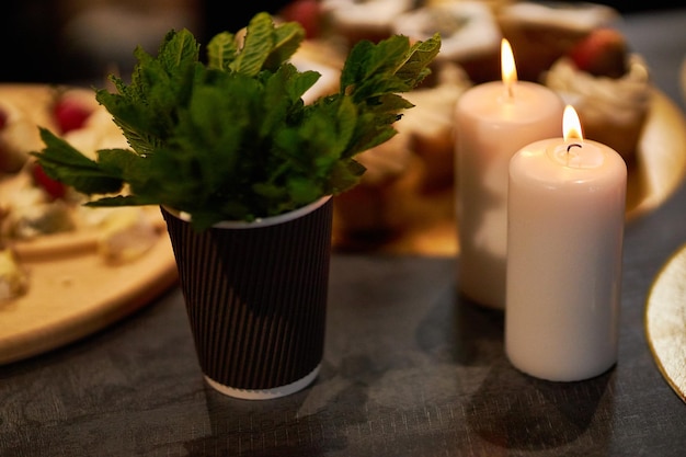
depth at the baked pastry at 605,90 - 85.0 cm
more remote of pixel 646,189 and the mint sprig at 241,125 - Pixel 646,189
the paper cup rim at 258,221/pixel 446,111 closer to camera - The paper cup rim at 258,221
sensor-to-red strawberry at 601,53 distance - 86.9 cm
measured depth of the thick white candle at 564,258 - 64.1 cm
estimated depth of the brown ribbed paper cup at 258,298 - 64.0 cm
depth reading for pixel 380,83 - 61.5 cm
